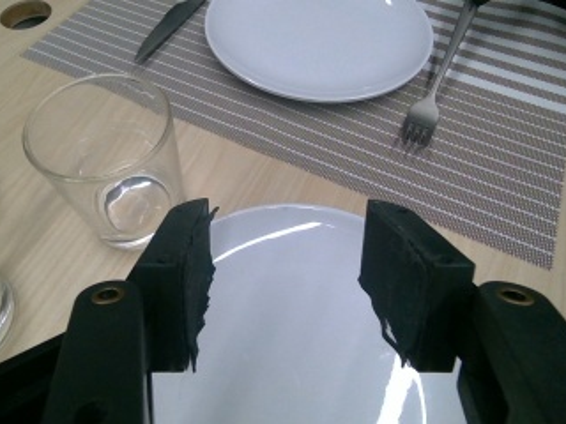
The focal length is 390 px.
Between the spot at (252, 209) and the spot at (512, 57), how much farther out is the latter? Approximately 127 mm.
Between the spot at (386, 371) and the spot at (16, 62), how much farther out is the latter? Approximately 116 mm.
Between the spot at (23, 285) and the spot at (464, 103), how much farther out is the latter? Approximately 102 mm.
does the spot at (347, 69) exceed 460 mm in distance from the camera No.
